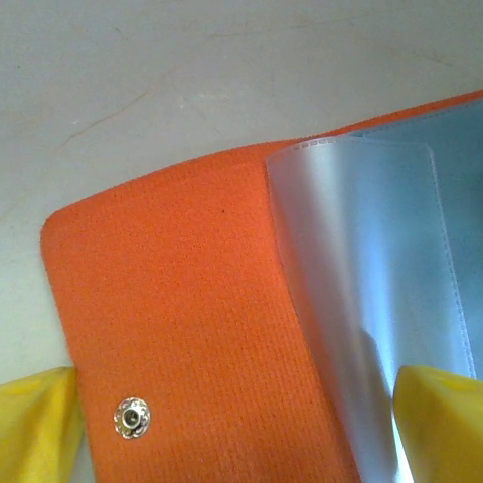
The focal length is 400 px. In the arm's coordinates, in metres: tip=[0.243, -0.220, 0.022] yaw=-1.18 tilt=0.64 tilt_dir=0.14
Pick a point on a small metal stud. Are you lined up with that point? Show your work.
Small metal stud: pixel (132, 417)
Going straight down, the gripper lands at: (238, 388)
Offset right in the picture ~ -0.024 m
Offset up in the picture ~ -0.005 m
Picture right, in the arm's axes = (cos(yaw), sin(yaw)) = (cos(-1.18), sin(-1.18)) = (0.381, -0.925)
Picture up, in the arm's axes = (-sin(yaw), cos(yaw)) = (0.925, 0.381)
Move = offset right * picture right + offset up * picture up = -0.024 * (0.381, -0.925) + (-0.005) * (0.925, 0.381) = (-0.014, 0.020) m
Target = tip + move = (0.243, -0.220) + (-0.014, 0.020) = (0.229, -0.200) m
Distance to move = sqrt((-0.014)**2 + 0.020**2) = 0.024 m
Lined up (within 0.02 m)? 0.024 >= 0.02, so no
